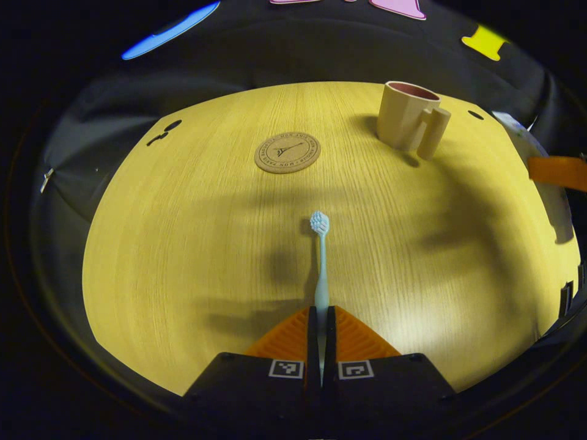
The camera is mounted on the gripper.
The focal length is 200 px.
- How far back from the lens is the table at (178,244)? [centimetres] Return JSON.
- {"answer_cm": 20.0}
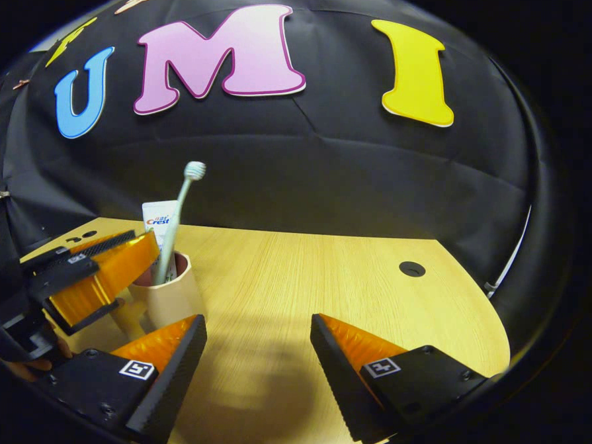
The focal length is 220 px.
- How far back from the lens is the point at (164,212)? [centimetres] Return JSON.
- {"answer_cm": 20.8}
